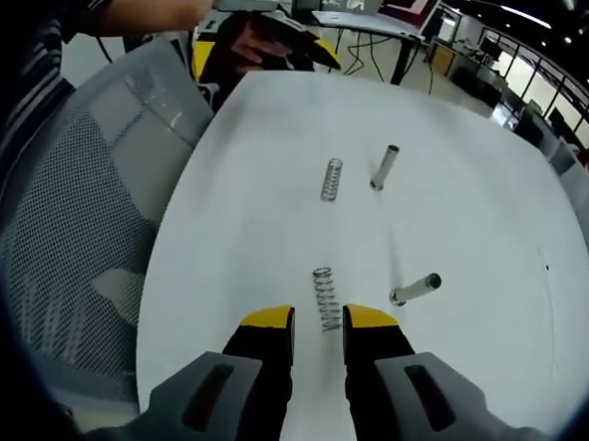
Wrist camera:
Q1. At what distance from the camera does the spring located at (326, 297) appear?
A1. 16cm

Q2. Depth estimate for the spot at (411, 225), please.
A2. 20cm

Q3. Distance of the spot at (341, 270) from the lens?
A3. 17cm

Q4. depth of the spot at (422, 140)
A4. 28cm

